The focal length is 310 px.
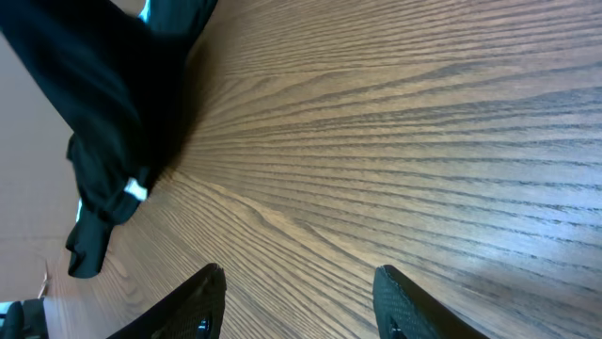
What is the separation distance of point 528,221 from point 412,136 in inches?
2.93

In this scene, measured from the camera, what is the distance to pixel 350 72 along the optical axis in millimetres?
234

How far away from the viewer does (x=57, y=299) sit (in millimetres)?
652

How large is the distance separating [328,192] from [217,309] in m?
0.14

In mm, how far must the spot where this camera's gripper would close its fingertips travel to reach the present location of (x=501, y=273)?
106

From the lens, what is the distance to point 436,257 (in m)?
0.16

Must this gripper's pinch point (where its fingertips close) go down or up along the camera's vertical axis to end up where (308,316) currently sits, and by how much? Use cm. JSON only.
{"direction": "down", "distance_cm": 6.6}

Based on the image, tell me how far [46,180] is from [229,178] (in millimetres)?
675

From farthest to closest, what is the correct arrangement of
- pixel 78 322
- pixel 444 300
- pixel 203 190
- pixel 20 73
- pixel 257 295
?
pixel 20 73 > pixel 78 322 > pixel 203 190 > pixel 257 295 > pixel 444 300

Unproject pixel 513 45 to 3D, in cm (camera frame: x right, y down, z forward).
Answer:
(11.4, -6.5, 16.0)

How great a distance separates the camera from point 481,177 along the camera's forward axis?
0.16 meters

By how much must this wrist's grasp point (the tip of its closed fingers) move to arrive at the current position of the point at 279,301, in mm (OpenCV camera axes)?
(-13, 65, 132)

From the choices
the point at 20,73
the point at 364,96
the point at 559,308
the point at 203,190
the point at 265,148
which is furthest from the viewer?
the point at 20,73

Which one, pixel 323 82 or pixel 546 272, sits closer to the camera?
pixel 546 272

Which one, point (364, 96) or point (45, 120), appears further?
point (45, 120)

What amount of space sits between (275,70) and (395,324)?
267 mm

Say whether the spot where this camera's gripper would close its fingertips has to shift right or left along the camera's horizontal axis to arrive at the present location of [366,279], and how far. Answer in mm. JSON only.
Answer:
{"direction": "right", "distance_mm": 42}

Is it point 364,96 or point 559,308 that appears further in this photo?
point 364,96

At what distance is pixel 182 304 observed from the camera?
0.07 m

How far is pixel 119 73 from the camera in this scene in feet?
1.14

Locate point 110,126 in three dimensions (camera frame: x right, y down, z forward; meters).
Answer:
(-0.230, -0.051, 0.372)

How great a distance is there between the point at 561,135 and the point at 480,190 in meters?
0.04

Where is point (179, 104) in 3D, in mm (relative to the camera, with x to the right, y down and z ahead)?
(-174, -92, 445)

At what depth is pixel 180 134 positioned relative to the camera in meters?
0.42

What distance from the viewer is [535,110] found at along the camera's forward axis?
14.6 centimetres

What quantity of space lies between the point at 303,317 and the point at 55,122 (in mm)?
792

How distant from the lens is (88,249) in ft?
1.78
